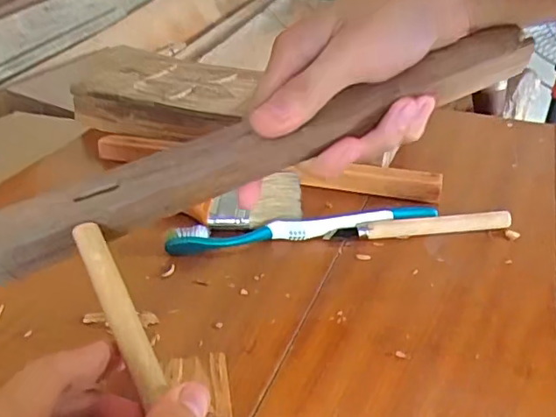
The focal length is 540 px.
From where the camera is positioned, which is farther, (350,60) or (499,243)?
(499,243)

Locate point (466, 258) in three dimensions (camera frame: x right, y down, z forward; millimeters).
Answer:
(122, 33, 351)

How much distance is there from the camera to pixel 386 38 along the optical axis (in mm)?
266

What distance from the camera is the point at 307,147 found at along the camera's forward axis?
0.275 m

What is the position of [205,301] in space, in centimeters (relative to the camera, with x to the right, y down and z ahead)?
(-4.4, 5.6, 32.2)

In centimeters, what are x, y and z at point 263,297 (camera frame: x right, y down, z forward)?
(-0.9, 5.4, 32.5)

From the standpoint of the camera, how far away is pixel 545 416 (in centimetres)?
25.4

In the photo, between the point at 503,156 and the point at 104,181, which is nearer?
the point at 104,181

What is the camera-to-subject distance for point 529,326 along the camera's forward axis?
1.003ft

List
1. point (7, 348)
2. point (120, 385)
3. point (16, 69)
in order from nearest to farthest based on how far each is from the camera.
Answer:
point (120, 385), point (7, 348), point (16, 69)

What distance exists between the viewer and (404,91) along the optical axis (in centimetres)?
28.3

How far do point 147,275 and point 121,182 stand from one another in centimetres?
11.1

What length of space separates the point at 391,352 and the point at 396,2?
18.0 centimetres

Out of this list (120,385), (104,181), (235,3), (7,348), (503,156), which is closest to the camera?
(120,385)

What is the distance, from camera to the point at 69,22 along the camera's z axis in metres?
1.255

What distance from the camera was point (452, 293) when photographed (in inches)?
12.83

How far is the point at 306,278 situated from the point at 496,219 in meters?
0.143

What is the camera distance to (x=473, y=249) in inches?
14.19

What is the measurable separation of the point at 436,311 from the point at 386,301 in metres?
0.029

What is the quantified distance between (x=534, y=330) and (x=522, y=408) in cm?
5.8

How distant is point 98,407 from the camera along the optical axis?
19.8 centimetres

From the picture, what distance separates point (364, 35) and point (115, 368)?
19.0cm

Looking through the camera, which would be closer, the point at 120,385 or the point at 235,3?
the point at 120,385
